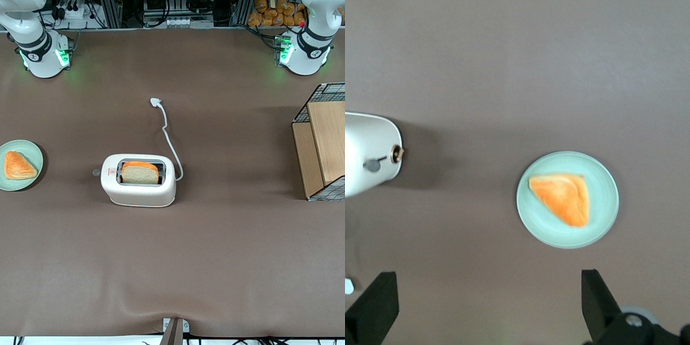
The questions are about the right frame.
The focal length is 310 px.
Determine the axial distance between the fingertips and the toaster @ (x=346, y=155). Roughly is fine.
0.36 meters

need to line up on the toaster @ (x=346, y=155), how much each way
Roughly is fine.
0.26 meters left, 0.01 meters up

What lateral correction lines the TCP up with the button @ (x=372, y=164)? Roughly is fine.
0.23 meters left

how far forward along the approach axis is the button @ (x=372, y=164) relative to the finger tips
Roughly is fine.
0.37 meters

